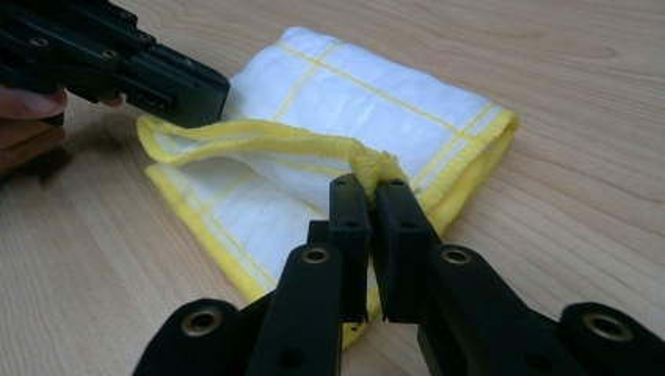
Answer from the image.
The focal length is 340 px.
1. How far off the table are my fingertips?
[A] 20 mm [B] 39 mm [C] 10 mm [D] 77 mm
B
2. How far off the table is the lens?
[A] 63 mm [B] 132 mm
B
